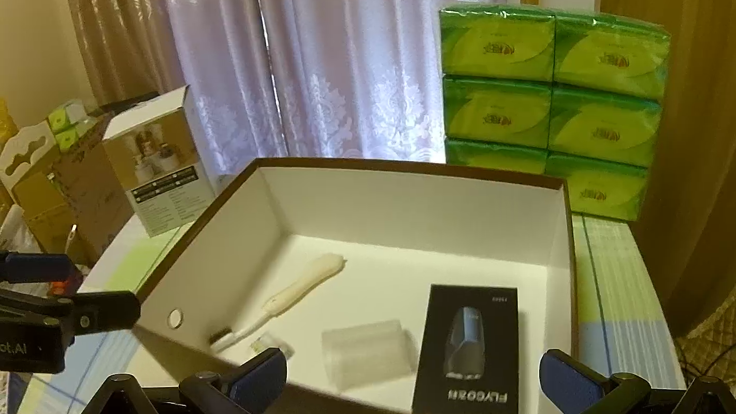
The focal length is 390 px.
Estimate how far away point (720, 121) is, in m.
0.451
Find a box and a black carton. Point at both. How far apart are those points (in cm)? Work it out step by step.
Box: at (148, 142), depth ≈ 42.7 cm
Black carton: at (467, 369), depth ≈ 28.7 cm
Offset in the image plane ≈ 47.6 cm
Depth offset = 42.7 − 28.7 = 14.0 cm
Total distance = √(offset in the image plane² + depth offset²) = √(47.6² + 14.0²) = 49.6 cm
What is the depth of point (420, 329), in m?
0.374
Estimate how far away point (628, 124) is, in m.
0.375
